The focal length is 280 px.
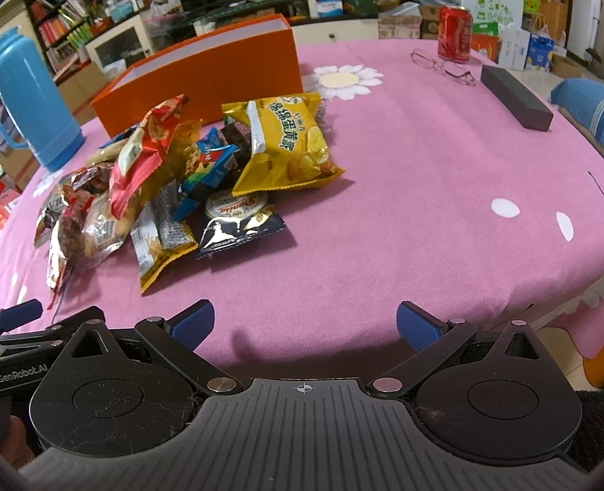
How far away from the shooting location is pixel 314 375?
0.163 meters

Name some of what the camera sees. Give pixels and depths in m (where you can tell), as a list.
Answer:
- open orange box (204, 77): 0.265 m
- red packet (143, 150): 0.165 m
- dark blue packet (237, 223): 0.206 m
- blue thermos jug (30, 98)
- dark oblong case (515, 96): 0.268 m
- yellow packet (285, 141): 0.225 m

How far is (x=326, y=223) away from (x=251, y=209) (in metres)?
0.058

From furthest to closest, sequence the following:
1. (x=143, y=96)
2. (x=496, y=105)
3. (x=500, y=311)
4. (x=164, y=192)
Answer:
(x=496, y=105)
(x=143, y=96)
(x=164, y=192)
(x=500, y=311)

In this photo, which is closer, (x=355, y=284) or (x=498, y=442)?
(x=498, y=442)

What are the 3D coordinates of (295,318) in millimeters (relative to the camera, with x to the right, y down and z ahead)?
(-8, 54, 177)

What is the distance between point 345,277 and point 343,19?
162.8 cm

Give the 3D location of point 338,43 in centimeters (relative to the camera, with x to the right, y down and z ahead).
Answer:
(6.5, -41.4, 50.3)

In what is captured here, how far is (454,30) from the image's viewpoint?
35.5 cm

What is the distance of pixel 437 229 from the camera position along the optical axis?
201 mm

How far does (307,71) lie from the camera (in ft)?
1.355

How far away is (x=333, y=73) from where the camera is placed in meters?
0.397

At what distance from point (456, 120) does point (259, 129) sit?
0.233 meters

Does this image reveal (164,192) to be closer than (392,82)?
Yes

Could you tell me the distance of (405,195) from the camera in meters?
0.224

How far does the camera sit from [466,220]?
0.661ft

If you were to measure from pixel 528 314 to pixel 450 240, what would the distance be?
93 mm

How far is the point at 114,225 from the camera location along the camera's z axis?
0.205 meters
